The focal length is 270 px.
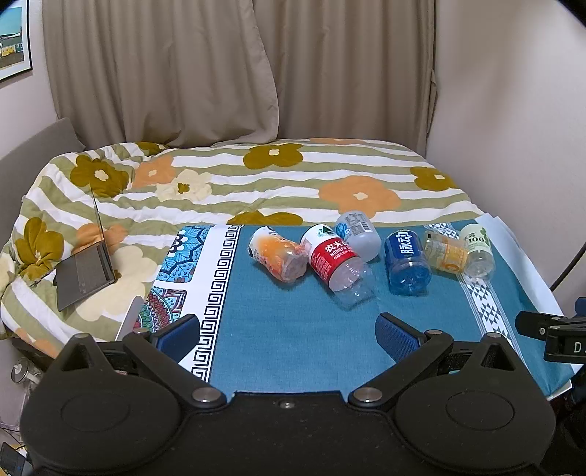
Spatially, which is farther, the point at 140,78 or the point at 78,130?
the point at 78,130

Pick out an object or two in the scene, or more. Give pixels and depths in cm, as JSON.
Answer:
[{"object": "laptop", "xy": [85, 271], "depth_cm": 67.4}, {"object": "flowered quilt", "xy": [256, 175], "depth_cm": 102.2}, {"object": "blue tablecloth", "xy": [293, 329], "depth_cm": 35.1}]

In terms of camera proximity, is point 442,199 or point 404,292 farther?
point 442,199

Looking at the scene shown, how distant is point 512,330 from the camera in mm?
311

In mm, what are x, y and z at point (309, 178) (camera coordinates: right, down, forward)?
(80, -278, 975)

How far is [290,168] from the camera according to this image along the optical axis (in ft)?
3.395

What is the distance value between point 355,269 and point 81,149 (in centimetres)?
181.2

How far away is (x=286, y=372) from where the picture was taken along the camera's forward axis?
306mm

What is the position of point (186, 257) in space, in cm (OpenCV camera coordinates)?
(-17.6, 0.5, 45.6)

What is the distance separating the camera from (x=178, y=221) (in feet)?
2.793

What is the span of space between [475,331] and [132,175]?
4.738 feet

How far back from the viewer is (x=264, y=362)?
316 millimetres

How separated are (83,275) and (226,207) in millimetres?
528

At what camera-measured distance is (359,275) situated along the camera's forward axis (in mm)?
360

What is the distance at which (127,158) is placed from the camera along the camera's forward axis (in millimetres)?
1223

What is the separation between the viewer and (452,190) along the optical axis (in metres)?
0.880

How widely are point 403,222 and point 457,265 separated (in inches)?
15.85

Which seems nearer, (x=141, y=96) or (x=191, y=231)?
(x=191, y=231)
